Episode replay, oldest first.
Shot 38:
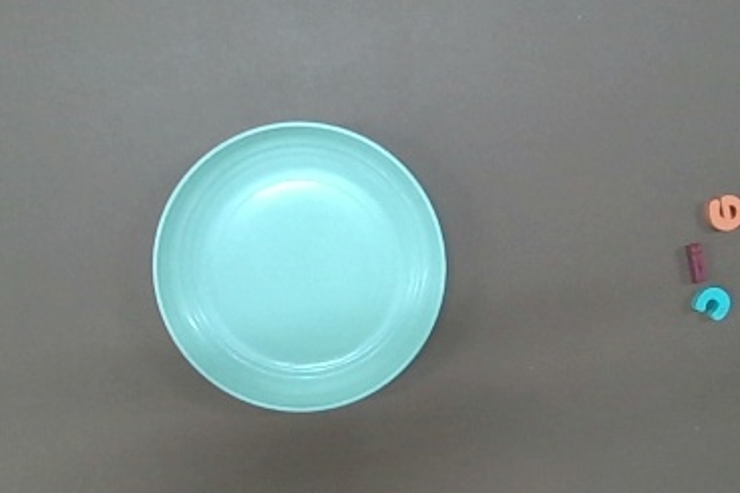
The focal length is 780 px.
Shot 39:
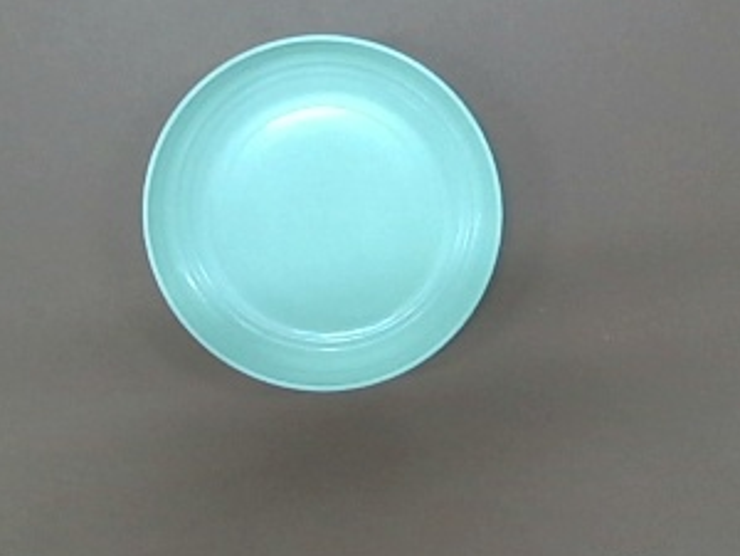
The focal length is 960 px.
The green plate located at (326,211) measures 19.9 centimeters across.
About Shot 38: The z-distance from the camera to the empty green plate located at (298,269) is 54.9 centimeters.
